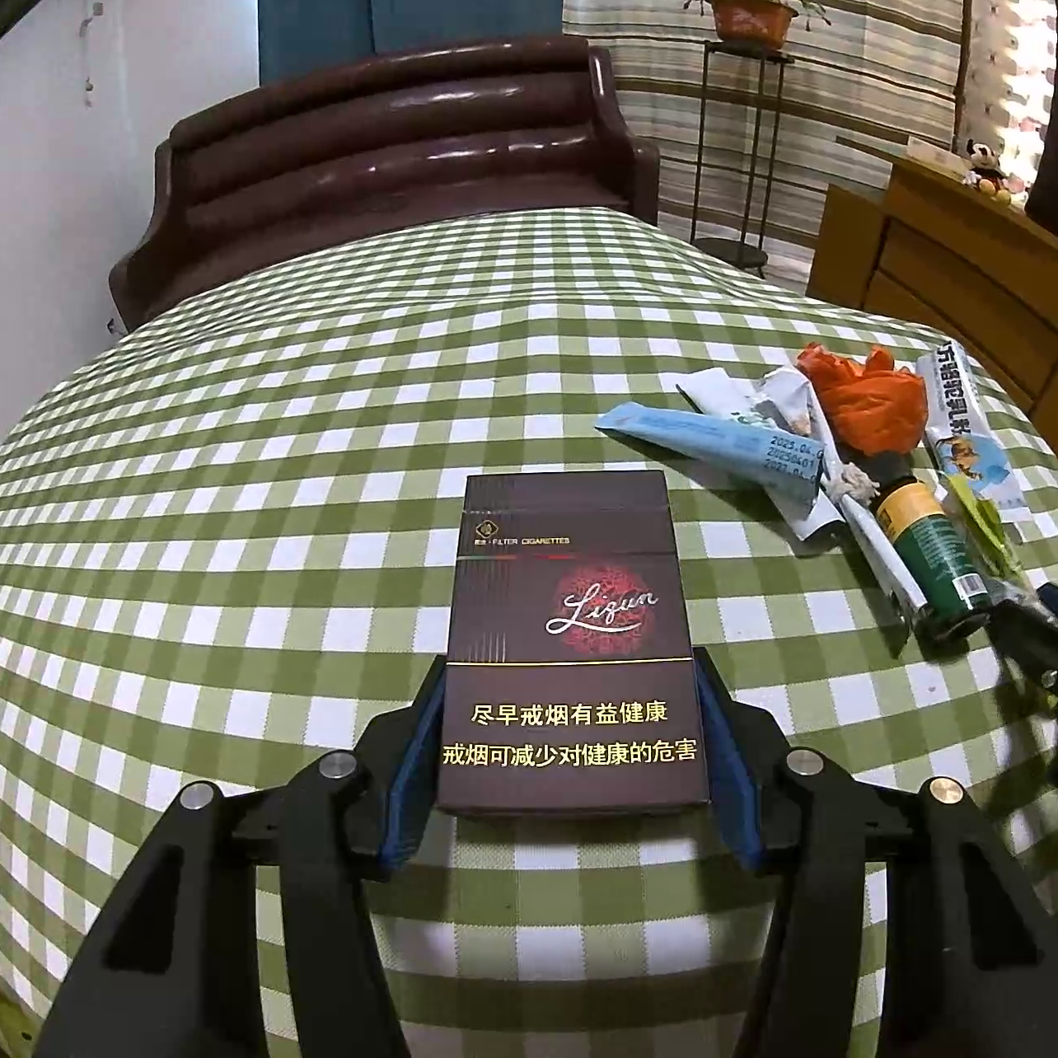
Would pulling the light blue tube seen at (784, 461) to the right bring it closer to the centre of the photo? -> no
To tow the light blue tube seen at (784, 461) closer to the centre of the photo, which side of it should the rope be tied to, right or left? -> left
